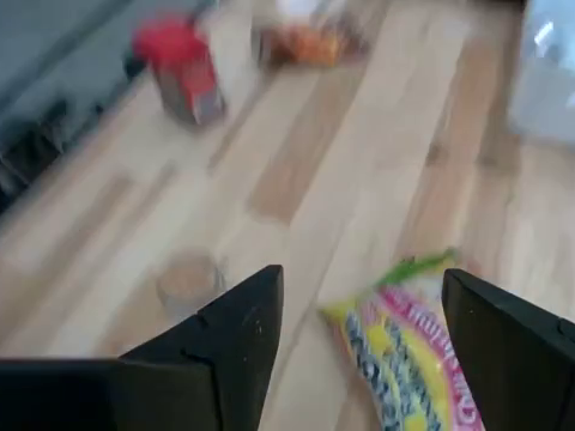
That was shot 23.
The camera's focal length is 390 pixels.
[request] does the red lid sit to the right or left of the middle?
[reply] left
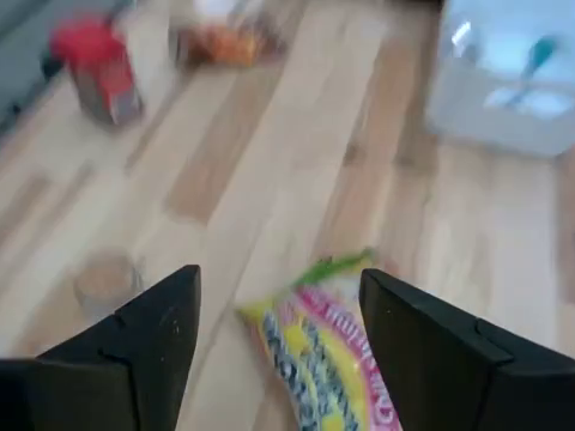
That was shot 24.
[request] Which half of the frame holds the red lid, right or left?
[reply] left
